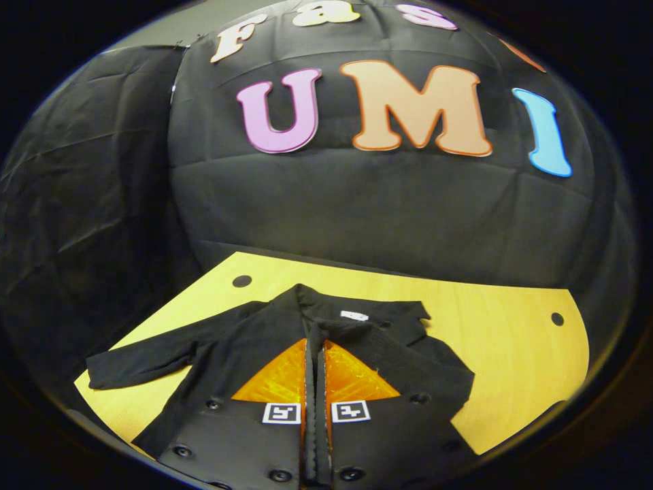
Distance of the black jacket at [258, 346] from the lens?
12.7 inches

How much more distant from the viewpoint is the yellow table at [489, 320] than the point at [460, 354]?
2.4 inches

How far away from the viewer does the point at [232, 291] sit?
19.5 inches

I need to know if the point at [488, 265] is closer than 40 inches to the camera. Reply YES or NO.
YES

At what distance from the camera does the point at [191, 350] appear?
11.5 inches

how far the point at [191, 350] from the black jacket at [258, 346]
4.9 inches

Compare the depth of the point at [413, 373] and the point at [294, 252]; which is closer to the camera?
The point at [413, 373]

